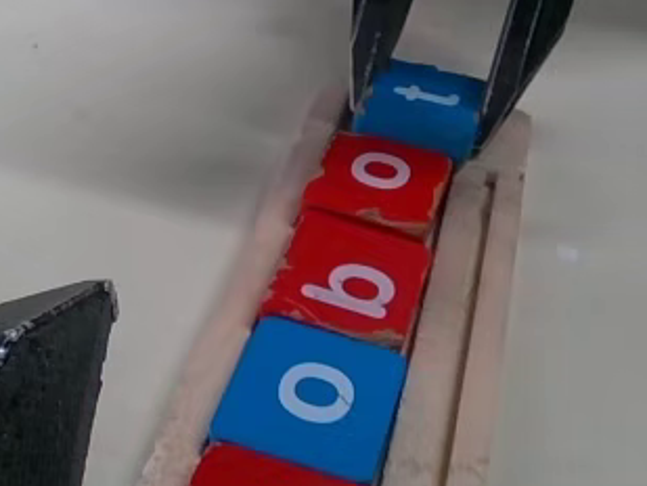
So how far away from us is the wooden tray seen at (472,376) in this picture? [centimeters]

About 17.3cm

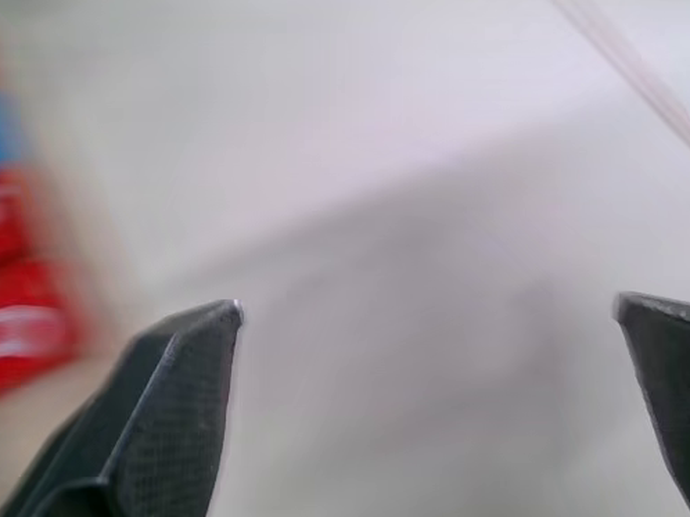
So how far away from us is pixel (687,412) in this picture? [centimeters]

About 7.7cm

